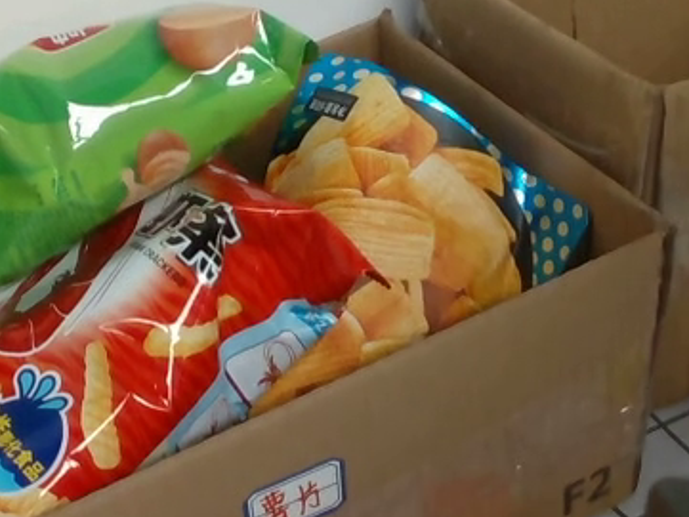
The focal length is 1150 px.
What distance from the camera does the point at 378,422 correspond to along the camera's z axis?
39.9 cm

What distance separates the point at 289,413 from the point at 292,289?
7.2 cm

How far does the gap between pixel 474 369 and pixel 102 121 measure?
163mm

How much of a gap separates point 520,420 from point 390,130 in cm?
13.2

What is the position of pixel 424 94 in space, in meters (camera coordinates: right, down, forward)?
(0.035, -0.072, 0.508)

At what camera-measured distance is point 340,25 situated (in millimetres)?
577

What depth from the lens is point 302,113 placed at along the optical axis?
0.512 metres

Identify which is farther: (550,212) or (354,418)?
(550,212)

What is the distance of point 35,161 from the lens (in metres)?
0.407

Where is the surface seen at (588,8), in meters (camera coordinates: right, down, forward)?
(0.128, -0.132, 0.622)

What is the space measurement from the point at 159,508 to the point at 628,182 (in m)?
0.224

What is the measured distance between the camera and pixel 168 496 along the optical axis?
0.361 metres

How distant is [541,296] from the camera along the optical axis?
0.415 m

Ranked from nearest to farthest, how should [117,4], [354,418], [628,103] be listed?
[354,418] < [628,103] < [117,4]

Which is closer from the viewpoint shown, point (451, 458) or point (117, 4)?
point (451, 458)

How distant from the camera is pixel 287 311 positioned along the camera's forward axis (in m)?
0.431

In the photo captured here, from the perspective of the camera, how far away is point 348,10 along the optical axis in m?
0.573

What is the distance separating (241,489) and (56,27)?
0.239 m

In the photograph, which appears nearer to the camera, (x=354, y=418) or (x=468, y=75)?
(x=354, y=418)

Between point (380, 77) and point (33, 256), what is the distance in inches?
7.09

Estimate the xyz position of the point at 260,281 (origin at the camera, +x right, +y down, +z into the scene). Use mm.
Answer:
(-31, 9, 425)

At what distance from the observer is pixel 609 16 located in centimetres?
63.1

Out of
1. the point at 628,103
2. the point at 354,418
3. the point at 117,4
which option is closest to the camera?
the point at 354,418
